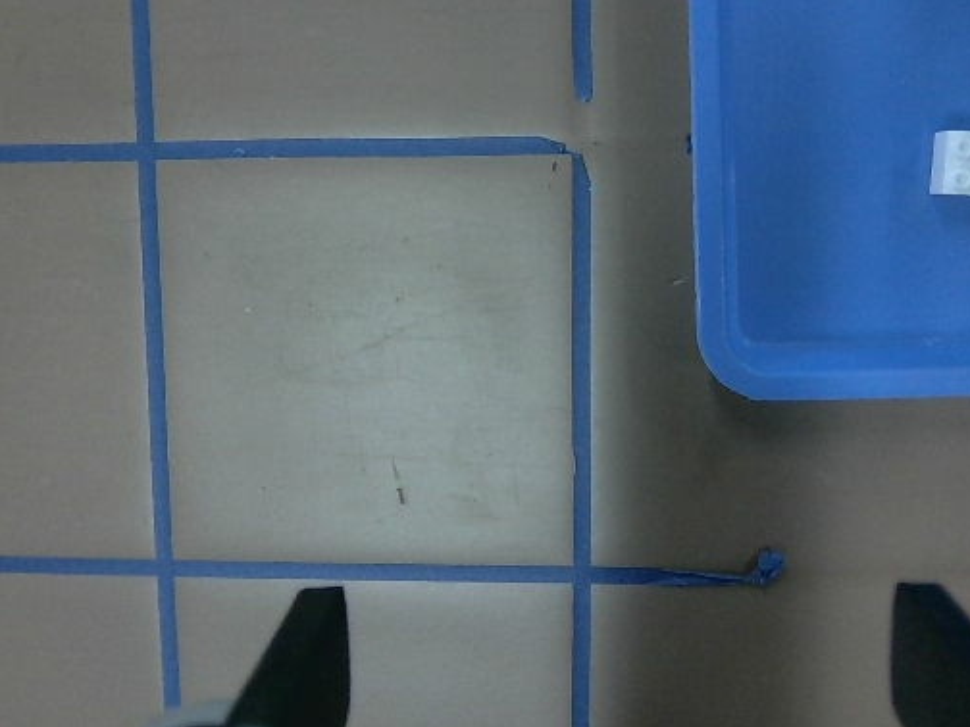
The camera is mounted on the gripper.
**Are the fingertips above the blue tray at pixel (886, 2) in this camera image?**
No.

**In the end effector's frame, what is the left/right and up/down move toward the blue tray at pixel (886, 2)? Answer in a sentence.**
The in-plane displacement from the gripper axis to the blue tray at pixel (886, 2) amounts to 15.6 cm to the right and 16.3 cm up.

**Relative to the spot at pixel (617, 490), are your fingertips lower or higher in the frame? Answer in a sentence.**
In the frame, the fingertips appear lower than the spot at pixel (617, 490).

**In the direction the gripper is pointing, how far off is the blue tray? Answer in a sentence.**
I'd say 32.2 cm.

